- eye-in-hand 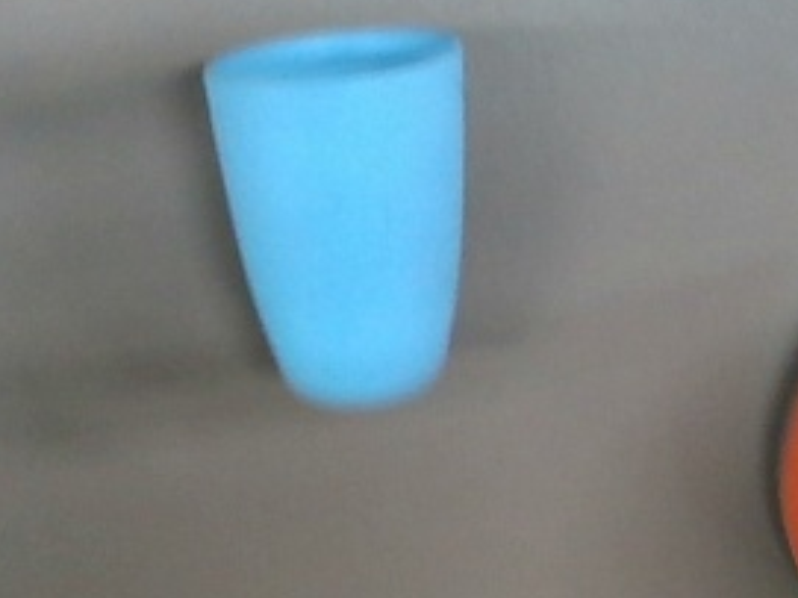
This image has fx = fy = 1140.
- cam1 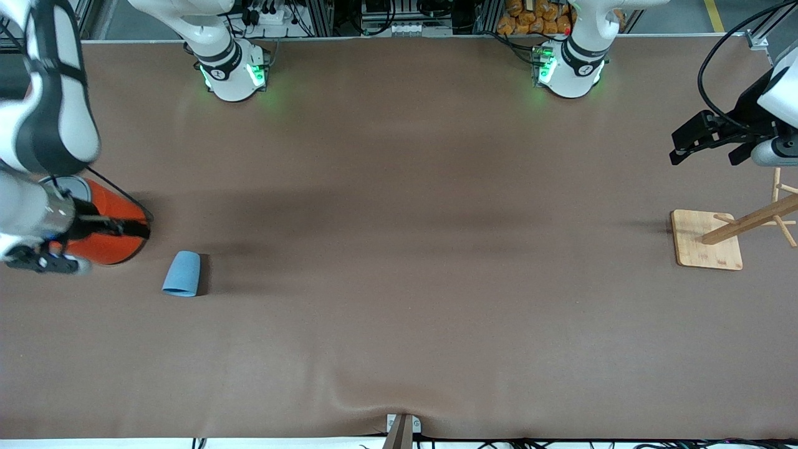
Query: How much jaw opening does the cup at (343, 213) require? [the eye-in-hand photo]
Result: The real width of the cup at (343, 213) is roughly 2.8 inches.
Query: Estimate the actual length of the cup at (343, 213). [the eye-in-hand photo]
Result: End to end, the cup at (343, 213) spans about 4.8 inches.
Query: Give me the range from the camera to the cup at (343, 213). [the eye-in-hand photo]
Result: The cup at (343, 213) lies at roughly 13.0 inches from the camera.
